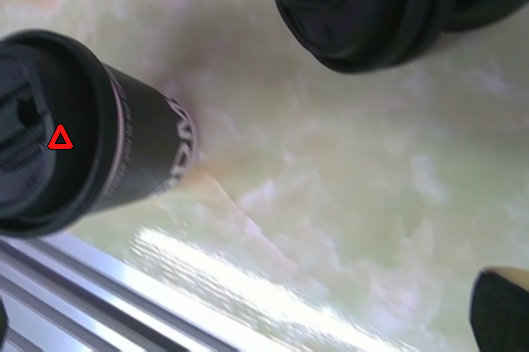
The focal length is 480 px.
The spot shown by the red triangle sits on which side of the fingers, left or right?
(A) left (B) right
A
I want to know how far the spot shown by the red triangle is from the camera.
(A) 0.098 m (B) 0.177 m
B
